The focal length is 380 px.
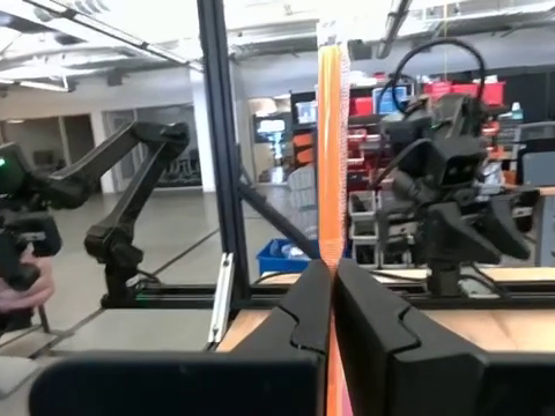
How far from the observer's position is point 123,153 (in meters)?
0.706

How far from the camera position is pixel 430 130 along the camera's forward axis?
0.436 m

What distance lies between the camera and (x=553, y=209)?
86.55 inches

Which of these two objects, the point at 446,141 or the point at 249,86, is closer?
the point at 446,141

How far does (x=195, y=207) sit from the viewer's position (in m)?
5.400

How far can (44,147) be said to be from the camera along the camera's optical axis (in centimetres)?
501.2

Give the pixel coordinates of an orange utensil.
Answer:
[330,138]

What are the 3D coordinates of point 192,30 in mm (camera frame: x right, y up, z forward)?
(-1007, 2103, 4449)

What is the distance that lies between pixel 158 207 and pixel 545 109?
5023 mm

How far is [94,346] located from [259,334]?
258.3cm

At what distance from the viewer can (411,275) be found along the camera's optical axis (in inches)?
28.83

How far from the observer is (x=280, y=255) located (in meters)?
2.475

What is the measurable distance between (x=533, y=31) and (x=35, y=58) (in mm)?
6017

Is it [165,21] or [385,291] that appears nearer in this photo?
[385,291]

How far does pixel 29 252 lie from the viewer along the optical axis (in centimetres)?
51.7

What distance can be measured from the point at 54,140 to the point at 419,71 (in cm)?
474.5

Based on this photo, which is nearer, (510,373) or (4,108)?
(510,373)

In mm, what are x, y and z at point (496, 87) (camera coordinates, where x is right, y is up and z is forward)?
(1171, 646, 1942)
